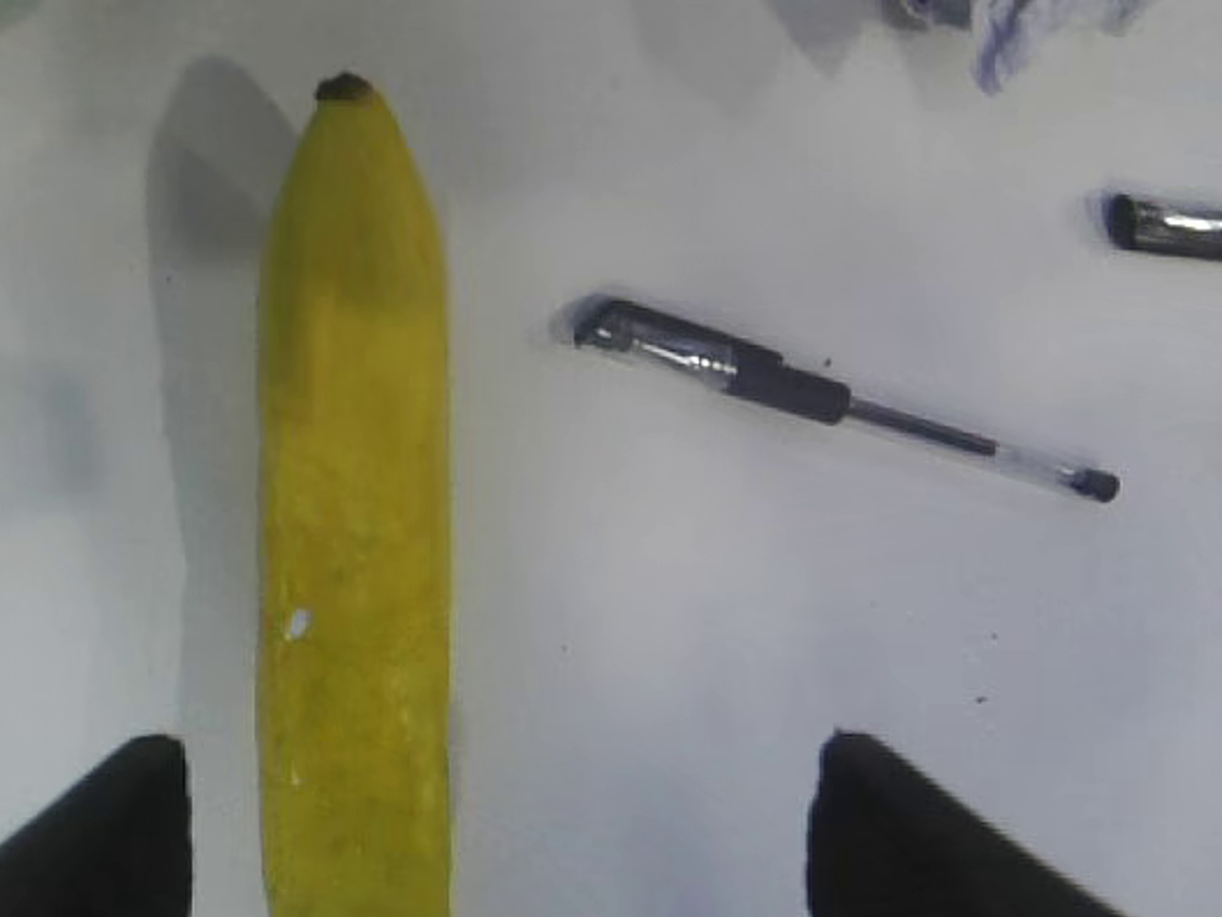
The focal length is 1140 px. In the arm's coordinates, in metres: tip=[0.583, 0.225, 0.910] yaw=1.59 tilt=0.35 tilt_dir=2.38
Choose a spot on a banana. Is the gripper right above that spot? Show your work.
Banana: at (355, 404)
Going straight down, the gripper lands at: (367, 620)
Offset right in the picture ≈ -0.002 m
Offset up in the picture ≈ 0.041 m
Picture right, in the arm's axes = (cos(yaw), sin(yaw)) = (cos(1.59), sin(1.59)) = (-0.019, 1.000)
Picture up, in the arm's axes = (-sin(yaw), cos(yaw)) = (-1.000, -0.019)
Move = offset right * picture right + offset up * picture up = -0.002 * (-0.019, 1.000) + 0.041 * (-1.000, -0.019) = (-0.041, -0.003) m
Goal = tip + move = (0.583, 0.225) + (-0.041, -0.003) = (0.542, 0.222) m
Distance to move = sqrt((-0.041)^2 + (-0.003)^2) = 0.041 m
Lined up (within 0.02 m)? 0.041 >= 0.02, so no
